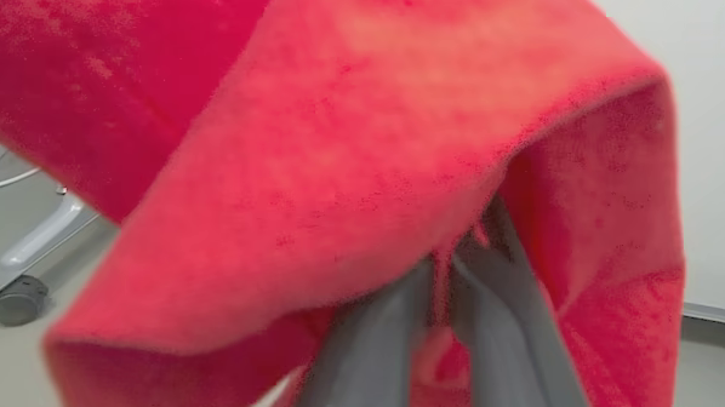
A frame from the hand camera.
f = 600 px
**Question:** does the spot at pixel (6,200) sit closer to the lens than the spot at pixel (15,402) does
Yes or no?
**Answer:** No

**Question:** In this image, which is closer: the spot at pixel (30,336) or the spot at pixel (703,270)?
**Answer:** The spot at pixel (703,270)

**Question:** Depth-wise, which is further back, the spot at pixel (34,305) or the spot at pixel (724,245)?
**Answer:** The spot at pixel (34,305)

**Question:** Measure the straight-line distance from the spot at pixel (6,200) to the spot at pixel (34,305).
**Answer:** 343 mm

